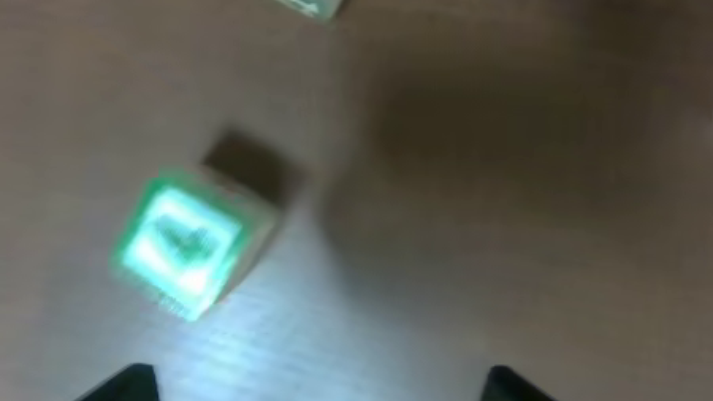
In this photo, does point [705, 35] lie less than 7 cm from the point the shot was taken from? No
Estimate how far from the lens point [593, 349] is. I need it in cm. 15.5 cm
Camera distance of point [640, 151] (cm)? 14.9 cm
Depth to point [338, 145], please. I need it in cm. 15.3 cm
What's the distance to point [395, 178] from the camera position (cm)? 15.3 cm
